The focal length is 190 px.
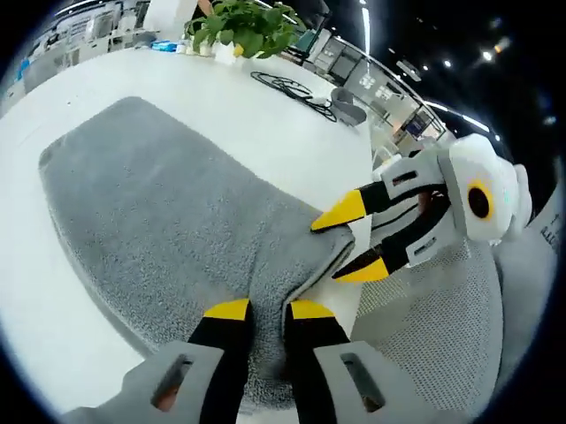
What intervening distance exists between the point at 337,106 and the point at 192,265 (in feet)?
1.996

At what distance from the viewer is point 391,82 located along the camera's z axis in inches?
155.92

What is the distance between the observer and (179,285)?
0.356ft

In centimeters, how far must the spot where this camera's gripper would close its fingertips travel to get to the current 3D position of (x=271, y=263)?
1.8

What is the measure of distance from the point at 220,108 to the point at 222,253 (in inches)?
10.34

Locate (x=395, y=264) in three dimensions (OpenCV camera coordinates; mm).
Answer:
(104, 43, 136)

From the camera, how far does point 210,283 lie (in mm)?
119

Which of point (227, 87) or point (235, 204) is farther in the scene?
point (227, 87)

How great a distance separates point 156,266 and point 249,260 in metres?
0.070

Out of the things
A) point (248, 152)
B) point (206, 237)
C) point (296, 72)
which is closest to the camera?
point (206, 237)

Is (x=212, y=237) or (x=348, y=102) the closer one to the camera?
(x=212, y=237)

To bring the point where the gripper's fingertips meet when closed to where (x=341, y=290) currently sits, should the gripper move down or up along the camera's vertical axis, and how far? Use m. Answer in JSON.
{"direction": "down", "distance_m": 0.029}

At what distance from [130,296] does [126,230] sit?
50 mm

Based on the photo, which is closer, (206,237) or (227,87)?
(206,237)

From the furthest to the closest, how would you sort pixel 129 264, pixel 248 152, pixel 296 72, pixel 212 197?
pixel 296 72
pixel 248 152
pixel 212 197
pixel 129 264

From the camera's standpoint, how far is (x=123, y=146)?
0.141m

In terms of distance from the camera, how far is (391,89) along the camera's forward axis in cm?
408.9

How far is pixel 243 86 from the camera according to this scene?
0.386m

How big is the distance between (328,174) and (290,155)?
0.070 m

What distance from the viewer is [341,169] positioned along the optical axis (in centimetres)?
33.0

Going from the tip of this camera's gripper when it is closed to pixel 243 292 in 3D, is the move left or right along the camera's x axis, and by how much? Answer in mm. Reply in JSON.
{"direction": "left", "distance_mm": 20}

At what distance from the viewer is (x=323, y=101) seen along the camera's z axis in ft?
1.655

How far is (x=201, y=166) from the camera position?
169 mm

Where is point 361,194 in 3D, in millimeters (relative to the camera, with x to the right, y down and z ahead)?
(65, -16, 135)

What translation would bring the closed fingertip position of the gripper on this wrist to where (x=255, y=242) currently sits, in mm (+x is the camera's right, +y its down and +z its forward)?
(-14, -29, 22)

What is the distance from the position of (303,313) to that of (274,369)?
46 millimetres

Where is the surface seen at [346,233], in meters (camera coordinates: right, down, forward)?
(0.059, 0.015, 0.152)
